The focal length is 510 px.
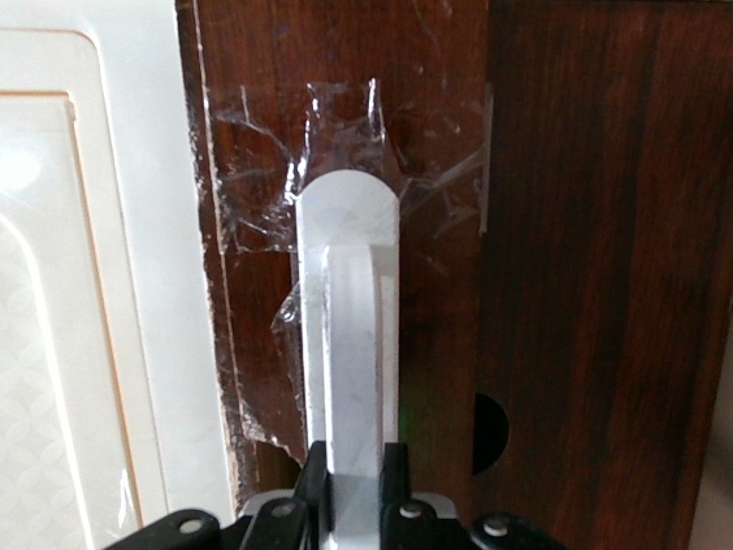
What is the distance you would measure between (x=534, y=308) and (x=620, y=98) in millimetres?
81

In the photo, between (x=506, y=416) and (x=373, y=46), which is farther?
(x=506, y=416)

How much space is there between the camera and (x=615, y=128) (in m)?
0.175

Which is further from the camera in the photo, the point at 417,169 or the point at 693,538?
the point at 693,538

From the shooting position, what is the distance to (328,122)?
0.143m

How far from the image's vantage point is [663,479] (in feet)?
0.719

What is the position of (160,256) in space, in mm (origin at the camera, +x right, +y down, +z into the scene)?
(-76, -7, 190)

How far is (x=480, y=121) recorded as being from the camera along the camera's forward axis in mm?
144

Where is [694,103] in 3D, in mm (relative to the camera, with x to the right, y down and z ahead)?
(117, -61, 174)

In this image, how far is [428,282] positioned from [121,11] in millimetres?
134

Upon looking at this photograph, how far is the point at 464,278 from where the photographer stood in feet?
0.513

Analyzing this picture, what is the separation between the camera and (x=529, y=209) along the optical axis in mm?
181

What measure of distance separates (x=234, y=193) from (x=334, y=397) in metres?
0.065

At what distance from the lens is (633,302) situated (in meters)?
0.194

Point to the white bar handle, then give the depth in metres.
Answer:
(347, 341), 0.127 metres

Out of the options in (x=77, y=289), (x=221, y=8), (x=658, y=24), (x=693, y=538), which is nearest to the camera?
(x=221, y=8)

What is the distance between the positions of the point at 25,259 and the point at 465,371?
16.3 cm

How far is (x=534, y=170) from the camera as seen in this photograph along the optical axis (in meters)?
0.178
